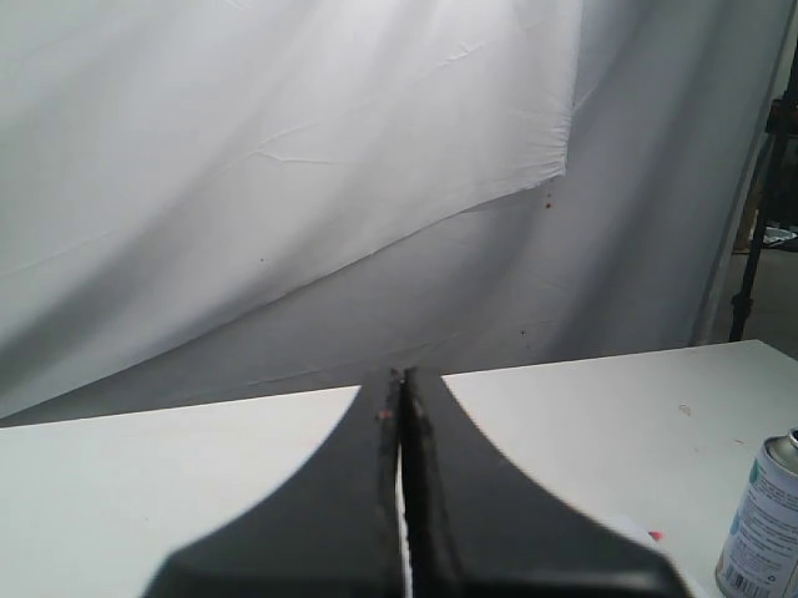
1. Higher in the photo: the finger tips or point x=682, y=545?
the finger tips
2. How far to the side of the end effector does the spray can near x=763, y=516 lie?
26.1 cm to the right
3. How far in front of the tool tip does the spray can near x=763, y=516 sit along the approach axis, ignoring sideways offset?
25.4 cm
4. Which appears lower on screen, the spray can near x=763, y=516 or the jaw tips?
the spray can near x=763, y=516
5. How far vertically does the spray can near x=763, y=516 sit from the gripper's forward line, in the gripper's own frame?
24.9 cm down
